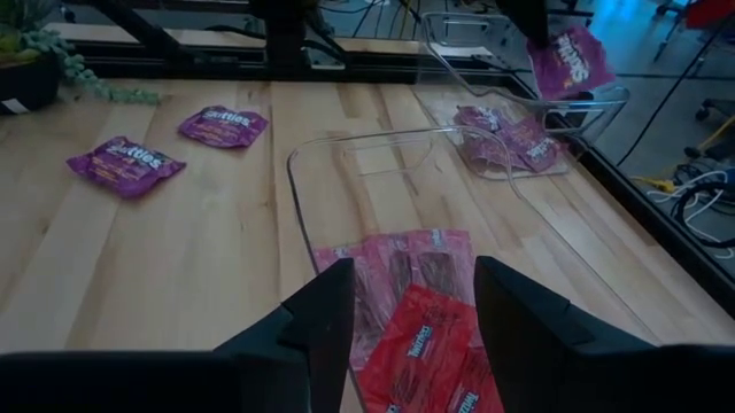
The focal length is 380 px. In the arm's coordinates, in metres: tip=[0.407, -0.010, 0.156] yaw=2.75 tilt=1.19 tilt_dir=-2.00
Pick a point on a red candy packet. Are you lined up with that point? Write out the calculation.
Red candy packet: pixel (407, 378)
Where the gripper would land if lowered straight down: below the picture
Error right in the picture ≈ 0.028 m
Error up in the picture ≈ 0.034 m
Picture right, in the arm's axes = (cos(yaw), sin(yaw)) = (cos(2.75), sin(2.75)) = (-0.924, 0.382)
Picture up, in the arm's axes = (-sin(yaw), cos(yaw)) = (-0.382, -0.924)
Move = error right × picture right + error up × picture up = 0.028 × (-0.924, 0.382) + 0.034 × (-0.382, -0.924) = (-0.039, -0.021) m
Target = tip + move = (0.407, -0.010) + (-0.039, -0.021) = (0.368, -0.031) m
Distance to move = √((-0.039)² + (-0.021)²) = 0.044 m
Lined up (within 0.02 m)? 0.044 ≥ 0.02, so no
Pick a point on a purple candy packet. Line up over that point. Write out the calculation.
Purple candy packet: pixel (570, 64)
Where the gripper would land if lowered straight down: below the picture
Error right in the picture ≈ 0.195 m
Error up in the picture ≈ 0.311 m
Picture right, in the arm's axes = (cos(yaw), sin(yaw)) = (cos(2.75), sin(2.75)) = (-0.924, 0.382)
Picture up, in the arm's axes = (-sin(yaw), cos(yaw)) = (-0.382, -0.924)
Move = error right × picture right + error up × picture up = 0.195 × (-0.924, 0.382) + 0.311 × (-0.382, -0.924) = (-0.299, -0.213) m
Target = tip + move = (0.407, -0.010) + (-0.299, -0.213) = (0.108, -0.223) m
Distance to move = √((-0.299)² + (-0.213)²) = 0.367 m
Already lined up (within 0.02 m)? 0.367 ≥ 0.02, so no
